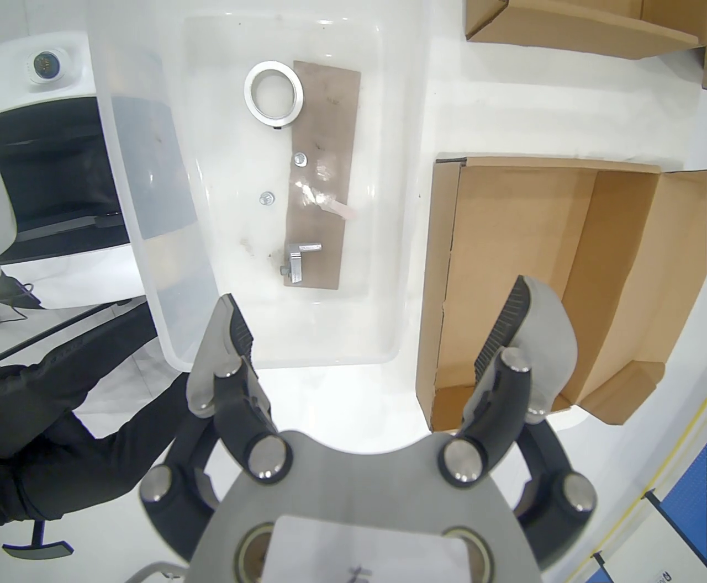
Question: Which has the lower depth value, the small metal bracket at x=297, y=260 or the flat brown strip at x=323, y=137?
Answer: the flat brown strip

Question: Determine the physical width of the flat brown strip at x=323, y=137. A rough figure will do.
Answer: 6 centimetres

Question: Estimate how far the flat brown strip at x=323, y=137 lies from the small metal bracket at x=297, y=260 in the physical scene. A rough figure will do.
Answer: 12 centimetres

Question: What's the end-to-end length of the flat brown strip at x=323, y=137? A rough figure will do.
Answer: 22 centimetres

